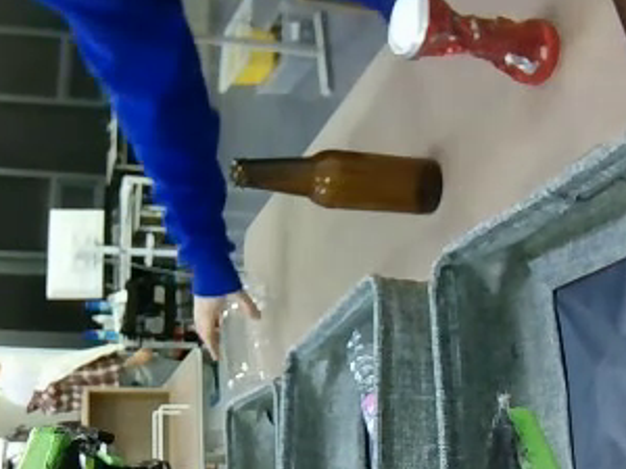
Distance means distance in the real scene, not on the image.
Query: how far away is the spot at (86,280) from the spot at (439,424)
Say it as you would aloud.
Result: Sixteen feet.
Query: how far away is the spot at (441,288) from the spot at (149,294)
Say it as you would aloud.
Result: Seventeen feet.
Query: how far away is the spot at (1,284) from the red can at (470,36)
Say it as you would aloud.
Result: Sixteen feet.
Query: how far away is the spot at (362,332) from the spot at (155,451)
Say it as you would aloud.
Result: Seven feet.
Query: Say the depth of the spot at (155,451). Say it as you would aloud.
Result: Nine feet.
Query: From where this photo was taken, how far away is the spot at (1,284)? Say it as you would aloud.
Result: Sixteen feet.
Query: Is the red can at (470,36) located more distant from the camera compared to the spot at (149,294)?
Result: No.
Query: Which object, the spot at (362,332) or the spot at (86,280), has more distance to the camera?
Result: The spot at (86,280).
